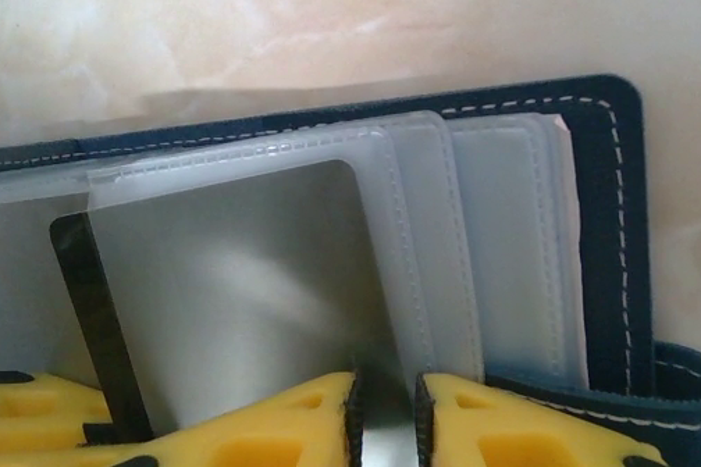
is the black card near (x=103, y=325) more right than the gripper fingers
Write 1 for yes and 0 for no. 0
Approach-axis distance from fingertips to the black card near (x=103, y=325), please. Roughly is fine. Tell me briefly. Estimated 2 cm.
